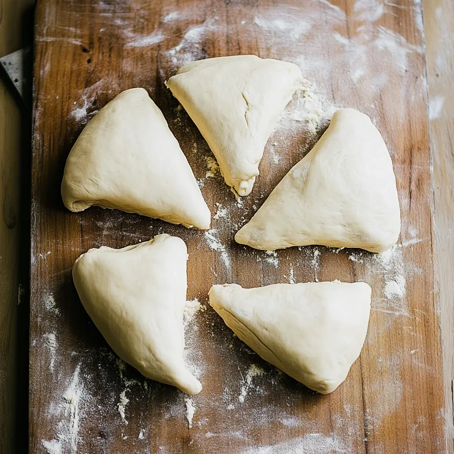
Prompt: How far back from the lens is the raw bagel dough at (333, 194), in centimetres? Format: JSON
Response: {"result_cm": 51.0}

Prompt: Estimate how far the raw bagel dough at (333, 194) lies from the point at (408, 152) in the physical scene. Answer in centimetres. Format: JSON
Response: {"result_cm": 7.9}

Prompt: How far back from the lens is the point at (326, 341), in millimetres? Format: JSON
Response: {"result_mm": 493}

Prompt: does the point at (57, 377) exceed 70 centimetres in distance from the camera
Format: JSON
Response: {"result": false}

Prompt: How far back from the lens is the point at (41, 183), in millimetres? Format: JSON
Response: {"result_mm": 524}

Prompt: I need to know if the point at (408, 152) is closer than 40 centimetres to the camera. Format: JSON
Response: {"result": false}

